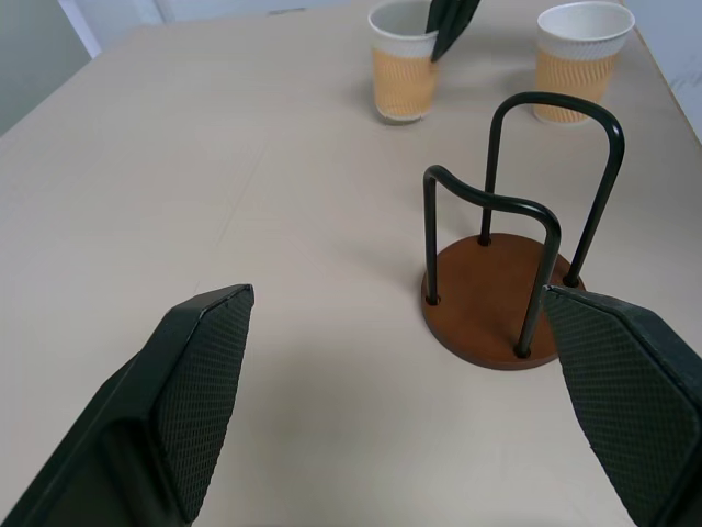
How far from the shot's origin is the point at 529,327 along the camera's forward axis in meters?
0.224

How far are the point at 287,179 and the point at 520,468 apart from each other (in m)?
0.299

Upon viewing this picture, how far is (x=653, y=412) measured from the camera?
0.066m

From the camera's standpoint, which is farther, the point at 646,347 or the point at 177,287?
the point at 177,287

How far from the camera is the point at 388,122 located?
435 mm

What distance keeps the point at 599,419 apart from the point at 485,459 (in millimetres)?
164

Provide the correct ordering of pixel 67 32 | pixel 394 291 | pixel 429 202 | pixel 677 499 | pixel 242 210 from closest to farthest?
pixel 677 499 < pixel 429 202 < pixel 394 291 < pixel 242 210 < pixel 67 32

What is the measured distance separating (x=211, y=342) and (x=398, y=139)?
1.211ft

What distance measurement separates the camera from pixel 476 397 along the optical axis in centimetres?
24.7

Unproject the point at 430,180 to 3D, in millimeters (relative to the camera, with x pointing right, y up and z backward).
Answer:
(37, 40, -201)

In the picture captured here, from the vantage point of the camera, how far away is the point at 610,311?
0.258 feet

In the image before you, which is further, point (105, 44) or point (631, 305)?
point (105, 44)

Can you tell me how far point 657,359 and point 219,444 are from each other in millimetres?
76

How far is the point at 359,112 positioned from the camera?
1.485 ft

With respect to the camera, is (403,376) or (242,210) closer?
(403,376)

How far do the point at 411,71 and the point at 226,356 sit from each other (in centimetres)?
36.6

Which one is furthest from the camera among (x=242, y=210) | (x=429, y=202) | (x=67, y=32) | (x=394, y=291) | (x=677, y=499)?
(x=67, y=32)

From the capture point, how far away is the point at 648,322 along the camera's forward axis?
0.073 m

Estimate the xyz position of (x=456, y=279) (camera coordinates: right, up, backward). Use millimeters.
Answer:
(70, -9, -285)

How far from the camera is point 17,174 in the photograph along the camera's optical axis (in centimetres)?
51.2

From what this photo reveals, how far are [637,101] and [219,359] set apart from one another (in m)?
0.458

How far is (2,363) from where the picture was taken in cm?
32.9

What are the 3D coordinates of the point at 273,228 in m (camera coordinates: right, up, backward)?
(-0.065, 0.031, -0.365)
